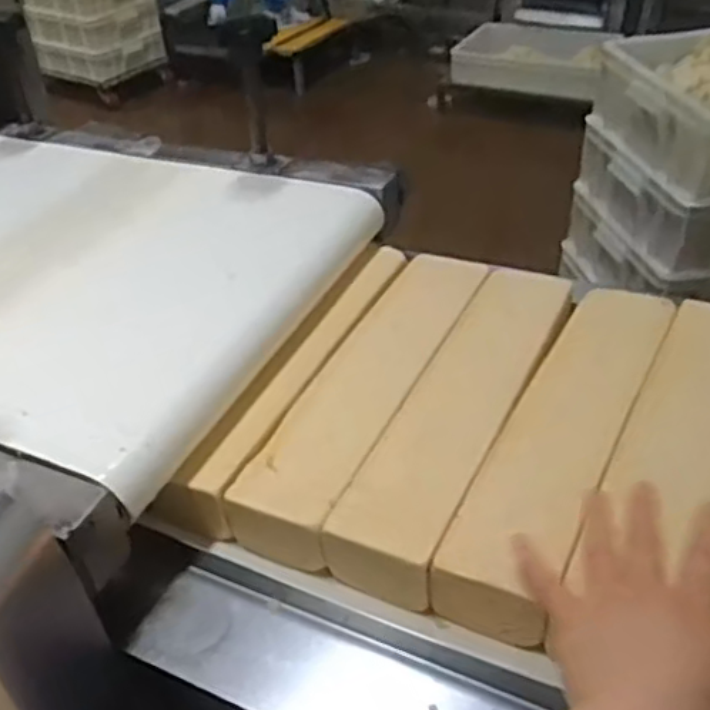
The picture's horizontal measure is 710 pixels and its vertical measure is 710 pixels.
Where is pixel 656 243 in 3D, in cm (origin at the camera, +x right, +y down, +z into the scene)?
(46.6, -16.3, 132.7)

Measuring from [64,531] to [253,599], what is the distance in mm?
142

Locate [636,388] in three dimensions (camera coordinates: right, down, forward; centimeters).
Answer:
(20.3, 3.0, 60.5)

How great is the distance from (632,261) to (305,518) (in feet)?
3.370

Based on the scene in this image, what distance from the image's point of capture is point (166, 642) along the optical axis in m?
0.502

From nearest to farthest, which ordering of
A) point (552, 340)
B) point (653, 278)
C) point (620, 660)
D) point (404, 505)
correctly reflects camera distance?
point (620, 660) → point (404, 505) → point (552, 340) → point (653, 278)

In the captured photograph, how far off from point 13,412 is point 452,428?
32.2 centimetres

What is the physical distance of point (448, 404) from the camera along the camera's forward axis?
620mm

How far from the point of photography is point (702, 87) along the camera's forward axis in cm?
124.4

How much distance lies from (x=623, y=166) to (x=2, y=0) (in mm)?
935

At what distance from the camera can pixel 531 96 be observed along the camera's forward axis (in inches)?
103.32

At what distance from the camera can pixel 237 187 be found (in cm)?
80.0

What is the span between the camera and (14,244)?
0.787 metres

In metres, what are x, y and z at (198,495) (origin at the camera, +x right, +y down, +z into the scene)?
(-0.113, 0.103, 0.556)

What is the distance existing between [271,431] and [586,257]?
3.457 feet

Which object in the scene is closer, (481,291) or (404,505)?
(404,505)

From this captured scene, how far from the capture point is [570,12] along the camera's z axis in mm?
2536

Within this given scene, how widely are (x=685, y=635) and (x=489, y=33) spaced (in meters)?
2.562

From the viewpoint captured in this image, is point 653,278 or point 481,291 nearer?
point 481,291

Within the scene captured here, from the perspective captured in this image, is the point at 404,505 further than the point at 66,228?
No

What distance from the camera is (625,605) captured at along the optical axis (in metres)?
0.424

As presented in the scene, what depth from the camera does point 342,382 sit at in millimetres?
647

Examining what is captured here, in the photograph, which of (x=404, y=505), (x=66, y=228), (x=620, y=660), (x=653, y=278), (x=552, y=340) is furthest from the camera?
(x=653, y=278)
